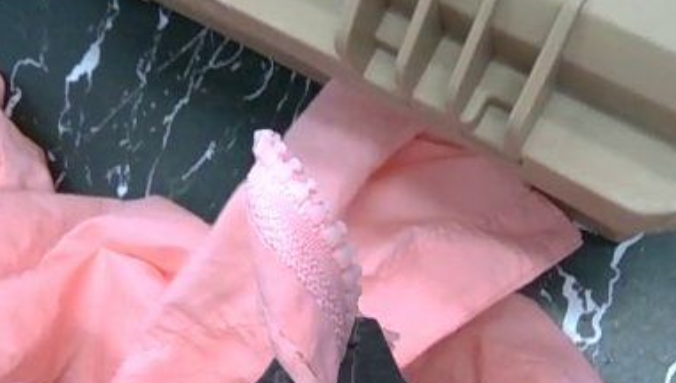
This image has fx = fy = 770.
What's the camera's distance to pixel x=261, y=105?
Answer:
17.4 in
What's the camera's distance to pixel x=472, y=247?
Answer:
12.3 in
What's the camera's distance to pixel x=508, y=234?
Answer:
12.6 in
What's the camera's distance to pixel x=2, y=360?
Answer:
14.1 in
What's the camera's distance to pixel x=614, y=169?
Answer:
8.1 in
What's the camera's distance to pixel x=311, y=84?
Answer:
17.3 in
